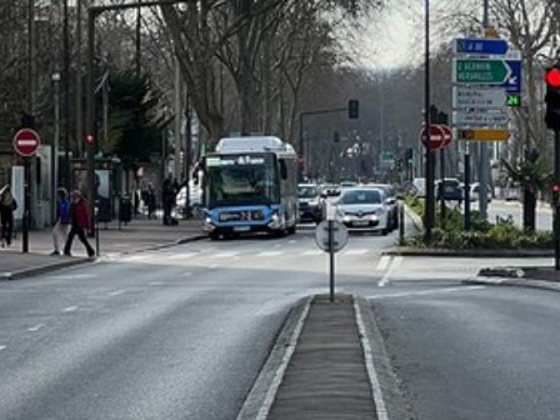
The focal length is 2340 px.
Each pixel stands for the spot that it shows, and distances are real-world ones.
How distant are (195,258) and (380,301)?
80.3ft

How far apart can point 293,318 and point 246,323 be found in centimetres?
171

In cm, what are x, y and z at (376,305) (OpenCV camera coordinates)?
(135, 133, 3254)

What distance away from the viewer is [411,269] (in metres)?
48.5

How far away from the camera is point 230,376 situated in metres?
21.9

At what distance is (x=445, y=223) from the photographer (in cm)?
6043

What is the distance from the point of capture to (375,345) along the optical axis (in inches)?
928

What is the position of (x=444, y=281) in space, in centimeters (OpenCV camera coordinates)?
(298, 130, 4233)

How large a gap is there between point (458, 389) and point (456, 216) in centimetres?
4451

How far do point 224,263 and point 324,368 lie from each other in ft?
111

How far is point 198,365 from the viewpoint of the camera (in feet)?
76.6

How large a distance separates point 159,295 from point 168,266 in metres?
14.1

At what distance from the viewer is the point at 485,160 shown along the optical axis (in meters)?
67.8

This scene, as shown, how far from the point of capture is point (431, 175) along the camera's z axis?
57186 mm

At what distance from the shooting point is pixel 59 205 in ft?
219

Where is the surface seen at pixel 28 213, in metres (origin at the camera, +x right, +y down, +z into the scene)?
(-6.37, 0.08, 59.87)

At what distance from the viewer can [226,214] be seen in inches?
2952
